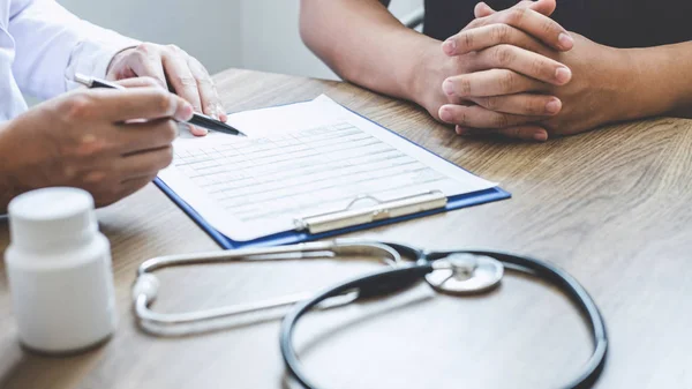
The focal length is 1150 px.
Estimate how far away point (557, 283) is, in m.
0.719
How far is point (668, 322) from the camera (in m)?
0.684
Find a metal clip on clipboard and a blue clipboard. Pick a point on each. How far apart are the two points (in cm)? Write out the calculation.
Metal clip on clipboard: pixel (371, 211), depth ≈ 78.1 cm
Blue clipboard: pixel (313, 237), depth ≈ 76.1 cm
Gap in the image plane ≈ 4.3 cm
Depth gap = 78.1 - 76.1 = 2.0 cm
Total distance = √(gap in the image plane² + depth gap²) = √(4.3² + 2.0²) = 4.7 cm
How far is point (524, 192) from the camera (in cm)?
85.1
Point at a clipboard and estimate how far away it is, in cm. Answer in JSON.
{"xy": [351, 212], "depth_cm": 77.6}
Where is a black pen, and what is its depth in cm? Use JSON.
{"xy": [193, 121], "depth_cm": 86.7}
